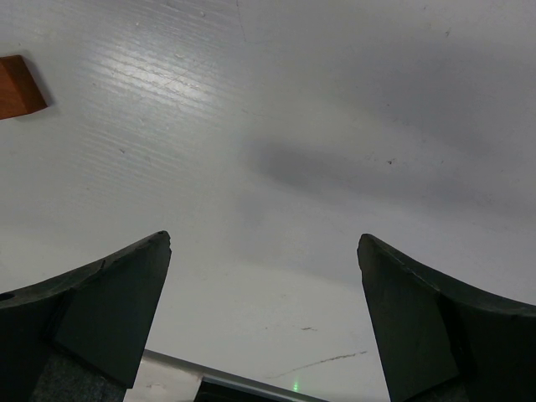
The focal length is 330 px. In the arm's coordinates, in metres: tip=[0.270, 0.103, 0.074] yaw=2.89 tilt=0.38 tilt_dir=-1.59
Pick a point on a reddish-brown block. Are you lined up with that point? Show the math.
Reddish-brown block: pixel (21, 98)
Going straight down, the gripper lands at: (276, 178)
Error right in the image ≈ -0.139 m
Error up in the image ≈ 0.051 m
Image right, in the arm's axes = (cos(yaw), sin(yaw)) = (cos(2.89), sin(2.89)) = (-0.969, 0.249)
Image up, in the arm's axes = (-sin(yaw), cos(yaw)) = (-0.249, -0.969)
Move = error right × image right + error up × image up = -0.139 × (-0.969, 0.249) + 0.051 × (-0.249, -0.969) = (0.122, -0.084) m
New position = tip + move = (0.270, 0.103) + (0.122, -0.084) = (0.392, 0.019) m
Length of the move = √(0.122² + (-0.084)²) = 0.148 m
Lined up (within 0.02 m)? 0.148 ≥ 0.02, so no
